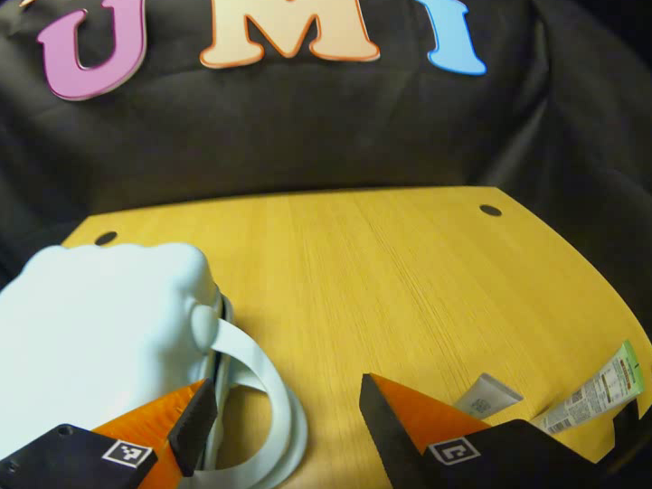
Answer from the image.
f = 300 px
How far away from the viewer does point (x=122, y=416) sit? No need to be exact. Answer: 8 cm
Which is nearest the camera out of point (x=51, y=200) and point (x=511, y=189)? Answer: Point (x=51, y=200)
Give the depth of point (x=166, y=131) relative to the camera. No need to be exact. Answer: 47 cm
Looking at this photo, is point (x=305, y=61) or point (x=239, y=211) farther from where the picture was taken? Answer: Point (x=239, y=211)
